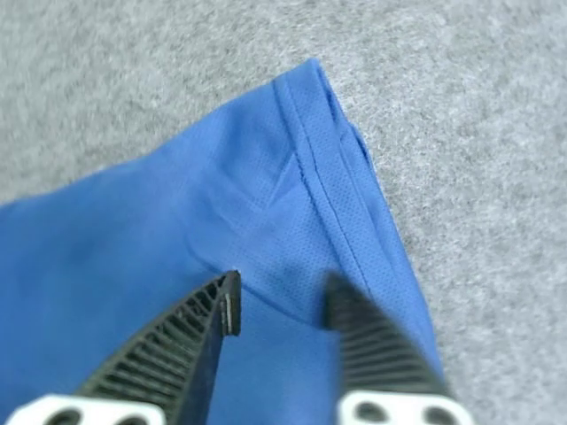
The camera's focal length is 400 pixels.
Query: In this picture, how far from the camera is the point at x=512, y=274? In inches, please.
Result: 6 in
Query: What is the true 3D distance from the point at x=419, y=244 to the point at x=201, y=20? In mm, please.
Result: 169 mm
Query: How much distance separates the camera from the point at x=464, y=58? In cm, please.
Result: 19 cm
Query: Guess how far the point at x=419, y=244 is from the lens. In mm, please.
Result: 169 mm
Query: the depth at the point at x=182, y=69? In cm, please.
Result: 22 cm
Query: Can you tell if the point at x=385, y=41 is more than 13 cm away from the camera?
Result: yes
